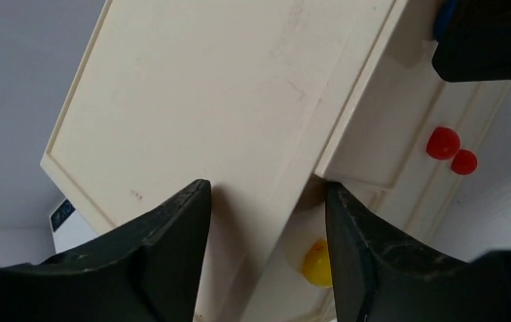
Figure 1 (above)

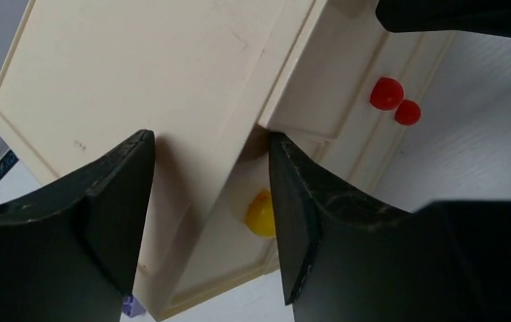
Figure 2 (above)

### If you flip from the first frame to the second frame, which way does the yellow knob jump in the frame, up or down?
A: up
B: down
A

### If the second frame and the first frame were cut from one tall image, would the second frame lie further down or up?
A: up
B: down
B

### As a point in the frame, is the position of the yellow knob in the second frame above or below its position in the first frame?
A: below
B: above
B

